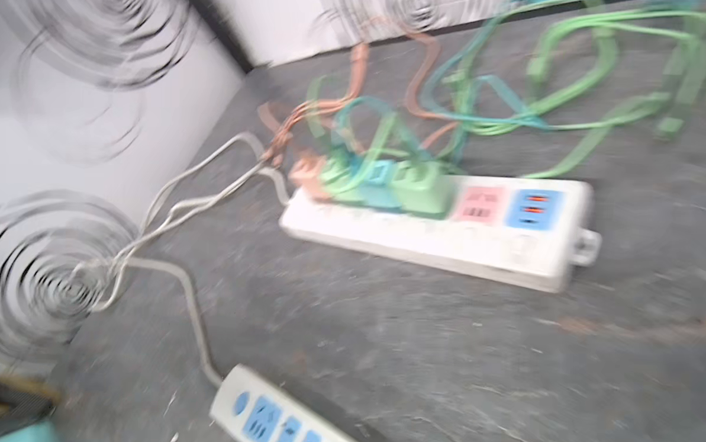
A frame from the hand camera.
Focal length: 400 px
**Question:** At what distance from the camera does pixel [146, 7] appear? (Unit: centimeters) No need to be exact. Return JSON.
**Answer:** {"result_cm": 76}

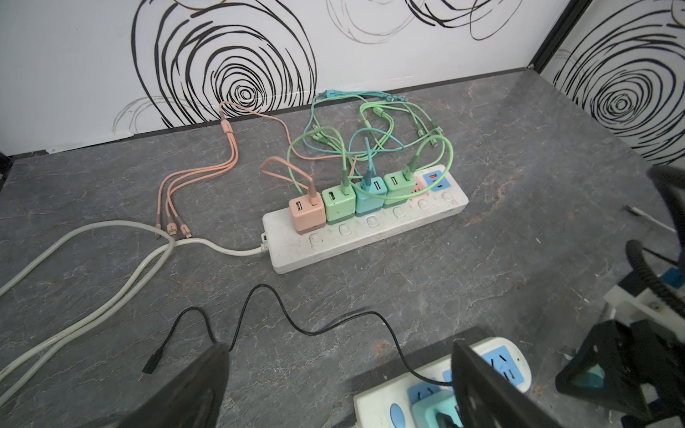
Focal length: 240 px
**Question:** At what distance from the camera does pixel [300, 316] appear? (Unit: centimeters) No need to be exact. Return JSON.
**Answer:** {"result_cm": 30}

